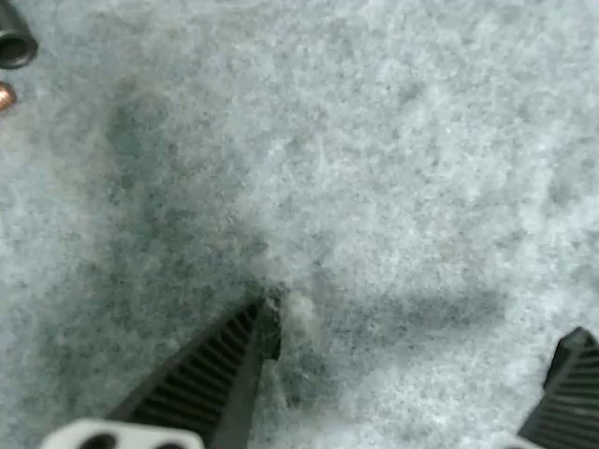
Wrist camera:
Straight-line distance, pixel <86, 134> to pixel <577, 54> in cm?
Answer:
17.0
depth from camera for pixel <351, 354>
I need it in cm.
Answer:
13.1
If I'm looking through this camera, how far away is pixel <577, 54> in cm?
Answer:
14.1
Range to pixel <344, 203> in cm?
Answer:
13.9
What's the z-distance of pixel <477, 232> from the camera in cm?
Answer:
13.5
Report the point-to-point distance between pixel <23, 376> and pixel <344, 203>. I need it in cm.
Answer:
12.0
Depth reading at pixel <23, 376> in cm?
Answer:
13.9
